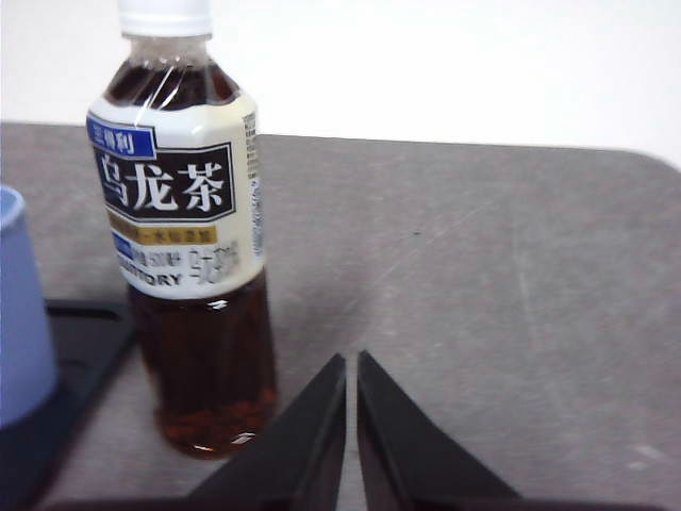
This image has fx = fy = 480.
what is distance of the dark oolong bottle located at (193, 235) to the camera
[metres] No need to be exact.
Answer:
0.20 m
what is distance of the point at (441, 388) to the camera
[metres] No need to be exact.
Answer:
0.30 m
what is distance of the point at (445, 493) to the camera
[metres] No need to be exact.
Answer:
0.07 m
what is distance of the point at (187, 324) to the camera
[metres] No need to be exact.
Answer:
0.22 m
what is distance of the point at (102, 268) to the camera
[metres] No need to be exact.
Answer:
0.39 m
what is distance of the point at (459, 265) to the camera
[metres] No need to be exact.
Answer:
0.42 m
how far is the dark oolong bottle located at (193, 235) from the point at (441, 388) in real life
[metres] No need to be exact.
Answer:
0.18 m
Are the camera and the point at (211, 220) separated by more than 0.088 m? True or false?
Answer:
true
